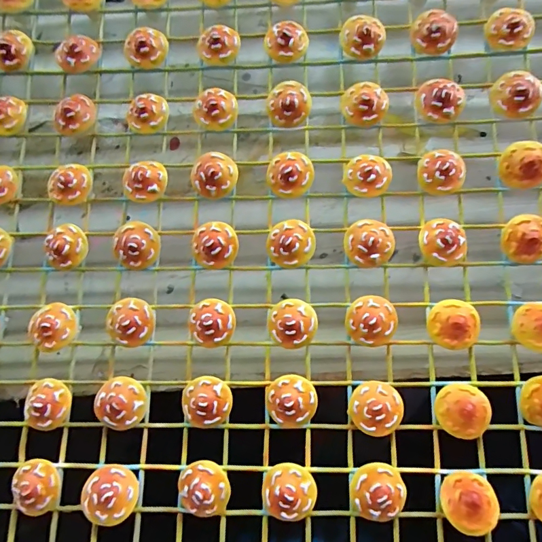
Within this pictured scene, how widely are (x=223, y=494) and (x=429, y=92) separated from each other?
0.183 metres

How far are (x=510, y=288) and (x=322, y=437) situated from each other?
111 mm

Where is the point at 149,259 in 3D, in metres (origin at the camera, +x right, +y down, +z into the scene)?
(-0.052, -0.005, 0.177)

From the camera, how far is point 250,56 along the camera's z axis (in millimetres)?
211

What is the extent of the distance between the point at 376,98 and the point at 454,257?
0.249 feet

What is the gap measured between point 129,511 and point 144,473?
0.013 metres

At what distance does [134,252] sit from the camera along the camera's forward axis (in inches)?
6.88

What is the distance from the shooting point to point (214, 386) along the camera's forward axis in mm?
164

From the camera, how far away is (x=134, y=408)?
164mm

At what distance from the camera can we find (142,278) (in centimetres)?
21.0

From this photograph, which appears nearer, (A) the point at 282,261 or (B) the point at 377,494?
(B) the point at 377,494

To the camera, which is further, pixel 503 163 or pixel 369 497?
pixel 503 163

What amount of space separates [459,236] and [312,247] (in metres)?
0.060

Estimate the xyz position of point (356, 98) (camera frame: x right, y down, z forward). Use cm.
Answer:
(3.7, -7.5, 18.2)

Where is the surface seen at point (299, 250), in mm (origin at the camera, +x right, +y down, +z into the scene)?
(12, -8, 172)

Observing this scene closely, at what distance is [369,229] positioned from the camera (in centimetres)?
17.1

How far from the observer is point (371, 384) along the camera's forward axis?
16.2 centimetres

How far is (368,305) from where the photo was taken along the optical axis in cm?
16.6

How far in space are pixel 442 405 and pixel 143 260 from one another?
5.22 inches

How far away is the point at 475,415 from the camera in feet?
0.509

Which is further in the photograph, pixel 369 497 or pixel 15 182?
pixel 15 182
